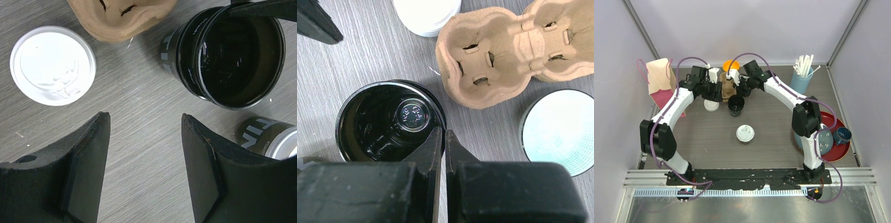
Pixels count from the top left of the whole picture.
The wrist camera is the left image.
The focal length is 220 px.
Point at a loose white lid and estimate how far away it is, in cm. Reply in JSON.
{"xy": [52, 65], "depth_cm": 24.3}
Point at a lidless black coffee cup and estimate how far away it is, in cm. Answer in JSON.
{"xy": [230, 58], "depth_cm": 23.4}
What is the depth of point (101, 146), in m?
0.123
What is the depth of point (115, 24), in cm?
22.8
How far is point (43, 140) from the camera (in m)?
0.284
